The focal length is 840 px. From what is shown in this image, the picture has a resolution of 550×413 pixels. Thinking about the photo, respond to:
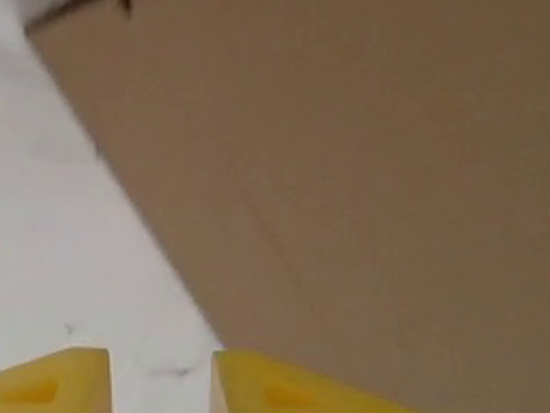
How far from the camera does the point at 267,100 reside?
0.17m

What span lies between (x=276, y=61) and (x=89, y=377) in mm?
97

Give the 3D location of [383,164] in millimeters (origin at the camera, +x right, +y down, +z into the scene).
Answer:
(20, -8, 163)

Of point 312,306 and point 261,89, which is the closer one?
point 261,89

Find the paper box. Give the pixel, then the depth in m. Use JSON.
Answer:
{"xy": [503, 48], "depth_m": 0.132}

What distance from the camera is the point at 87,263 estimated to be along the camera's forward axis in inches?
9.35

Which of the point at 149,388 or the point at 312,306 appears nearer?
the point at 312,306

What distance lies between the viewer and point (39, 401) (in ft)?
0.26

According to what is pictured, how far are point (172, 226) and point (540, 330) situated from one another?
11.1 cm

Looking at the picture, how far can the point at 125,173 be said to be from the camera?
0.791 feet

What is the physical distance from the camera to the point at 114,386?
241mm

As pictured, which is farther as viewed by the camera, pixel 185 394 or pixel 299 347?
pixel 185 394

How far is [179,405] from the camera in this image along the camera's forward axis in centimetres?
25.8

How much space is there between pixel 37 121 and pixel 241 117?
0.07 metres

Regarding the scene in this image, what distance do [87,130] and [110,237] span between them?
0.03 metres

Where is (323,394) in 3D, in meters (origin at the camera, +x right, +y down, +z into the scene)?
(0.004, 0.018, 0.082)

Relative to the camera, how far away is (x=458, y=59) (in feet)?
0.45

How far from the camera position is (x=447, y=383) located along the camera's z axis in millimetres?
193
